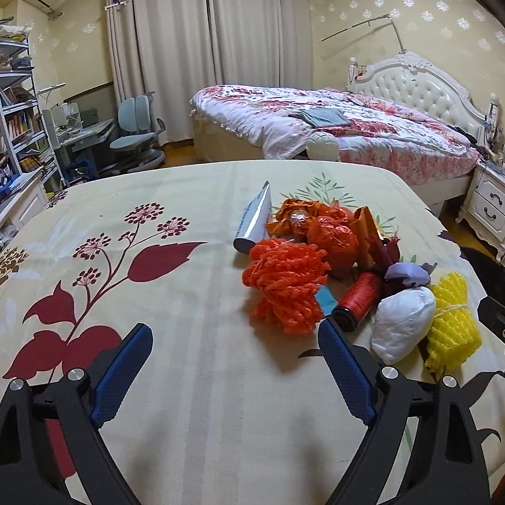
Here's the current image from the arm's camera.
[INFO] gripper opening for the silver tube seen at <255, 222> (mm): 25
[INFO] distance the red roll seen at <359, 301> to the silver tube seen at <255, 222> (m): 0.12
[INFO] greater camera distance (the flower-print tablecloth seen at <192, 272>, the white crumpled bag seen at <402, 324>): flower-print tablecloth
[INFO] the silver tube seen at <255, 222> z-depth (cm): 22
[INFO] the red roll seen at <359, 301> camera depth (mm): 153
